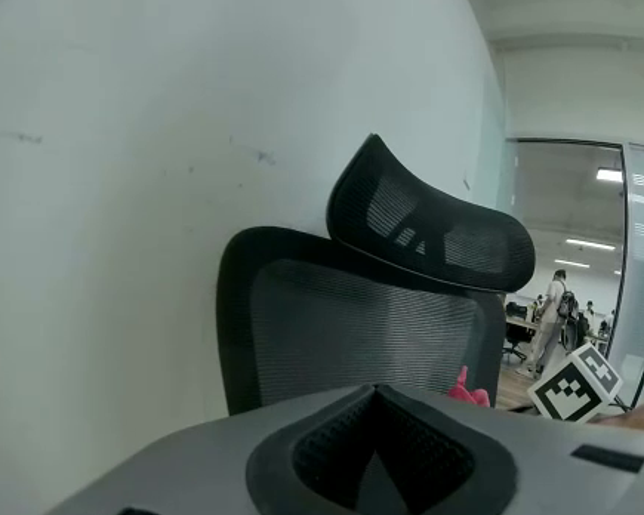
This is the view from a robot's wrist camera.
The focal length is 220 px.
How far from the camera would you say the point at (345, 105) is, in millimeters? 359 mm.
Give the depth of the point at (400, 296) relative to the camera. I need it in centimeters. It's 35.5 cm away.
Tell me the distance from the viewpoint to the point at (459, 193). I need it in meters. 0.731 m from the camera.
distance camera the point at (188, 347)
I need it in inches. About 10.1 in.
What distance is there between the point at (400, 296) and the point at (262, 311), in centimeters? About 22.1 cm.
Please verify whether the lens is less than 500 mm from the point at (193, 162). yes
